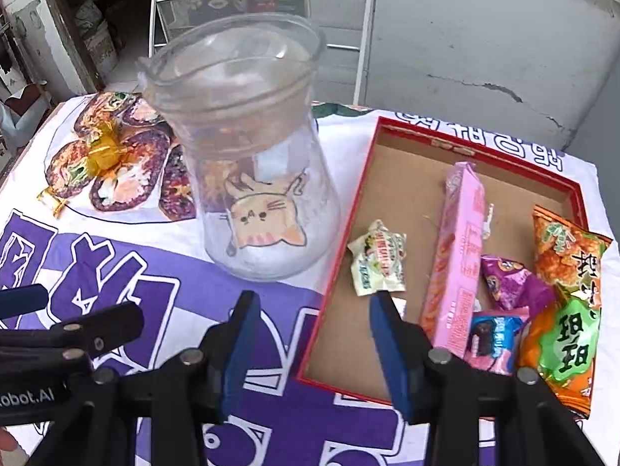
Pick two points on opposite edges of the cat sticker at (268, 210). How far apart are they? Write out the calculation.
Physical size: about 4.5 cm
Endpoints: (230, 210), (296, 210)
Apparent size = 296 - 230 = 66 px
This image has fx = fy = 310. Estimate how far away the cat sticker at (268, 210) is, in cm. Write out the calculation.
Distance = focal length * physical size / apparent size = 310 * 4.5 / 66 = 21.1 cm
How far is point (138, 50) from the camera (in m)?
1.633
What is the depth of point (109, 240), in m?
0.304
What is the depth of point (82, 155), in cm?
38.5
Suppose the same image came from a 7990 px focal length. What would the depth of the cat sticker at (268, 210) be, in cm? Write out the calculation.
Distance = focal length * physical size / apparent size = 7990 * 4.5 / 66 = 544.8 cm
